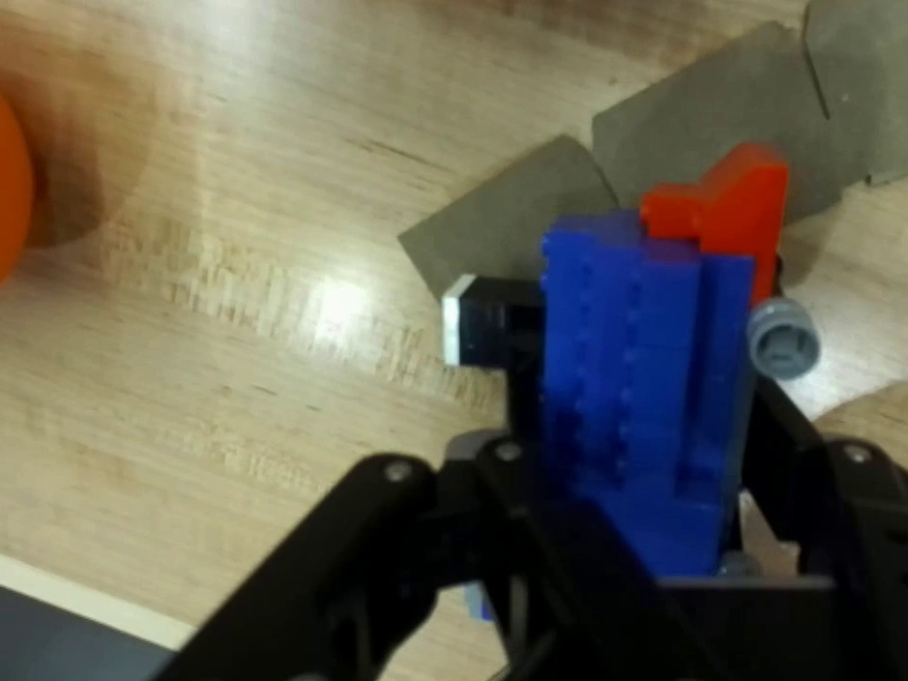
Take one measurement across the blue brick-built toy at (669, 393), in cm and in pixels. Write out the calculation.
Actual size ≈ 4.0 cm
Edges: (541, 392), (750, 394)
Size in pixels = √((750 - 541)² + (394 - 392)²) = 209 px
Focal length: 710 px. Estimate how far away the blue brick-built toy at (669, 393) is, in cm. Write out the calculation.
Distance = focal length × actual size / size in pixels = 710 × 4.0 / 209 = 13.6 cm
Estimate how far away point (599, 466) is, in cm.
14.3
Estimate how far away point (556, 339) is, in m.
0.141
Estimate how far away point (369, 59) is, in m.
0.178
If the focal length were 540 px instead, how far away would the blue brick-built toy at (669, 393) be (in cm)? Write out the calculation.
Distance = focal length × actual size / size in pixels = 540 × 4.0 / 209 = 10.3 cm
